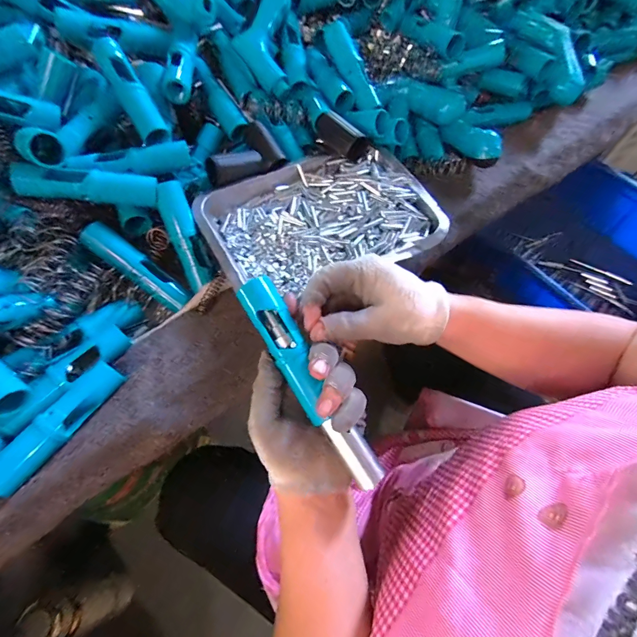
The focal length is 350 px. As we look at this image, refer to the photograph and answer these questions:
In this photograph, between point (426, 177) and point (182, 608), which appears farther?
point (182, 608)

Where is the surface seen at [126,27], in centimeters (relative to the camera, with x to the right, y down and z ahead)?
(-22.7, -34.4, 41.6)

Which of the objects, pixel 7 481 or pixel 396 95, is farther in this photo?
pixel 396 95

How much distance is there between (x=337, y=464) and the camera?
0.26 m

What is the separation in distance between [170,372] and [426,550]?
26.2cm

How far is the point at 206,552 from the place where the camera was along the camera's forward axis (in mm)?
460

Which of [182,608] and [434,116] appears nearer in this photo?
[434,116]

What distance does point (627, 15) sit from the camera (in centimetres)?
57.2

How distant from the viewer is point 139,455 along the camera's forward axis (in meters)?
0.34

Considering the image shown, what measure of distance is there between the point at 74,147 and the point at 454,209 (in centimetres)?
44.7

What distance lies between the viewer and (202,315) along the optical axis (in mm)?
366

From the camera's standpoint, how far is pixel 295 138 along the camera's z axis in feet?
1.51

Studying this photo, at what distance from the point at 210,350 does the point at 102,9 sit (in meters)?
0.45

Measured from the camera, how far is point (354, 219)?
40.7cm

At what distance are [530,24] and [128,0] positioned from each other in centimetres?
53.8

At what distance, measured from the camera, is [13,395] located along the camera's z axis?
0.28m

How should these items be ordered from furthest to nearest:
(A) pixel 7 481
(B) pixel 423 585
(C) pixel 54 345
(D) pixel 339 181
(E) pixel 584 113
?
(E) pixel 584 113, (D) pixel 339 181, (C) pixel 54 345, (A) pixel 7 481, (B) pixel 423 585

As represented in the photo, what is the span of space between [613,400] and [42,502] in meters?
0.46

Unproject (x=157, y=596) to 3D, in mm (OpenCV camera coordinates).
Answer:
(-363, 624, 791)

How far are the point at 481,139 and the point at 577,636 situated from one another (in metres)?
0.49

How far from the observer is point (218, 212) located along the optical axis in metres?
0.42

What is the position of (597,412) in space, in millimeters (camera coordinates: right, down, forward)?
(195, 66, 246)

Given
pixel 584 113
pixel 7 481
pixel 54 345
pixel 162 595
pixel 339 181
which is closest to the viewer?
pixel 7 481
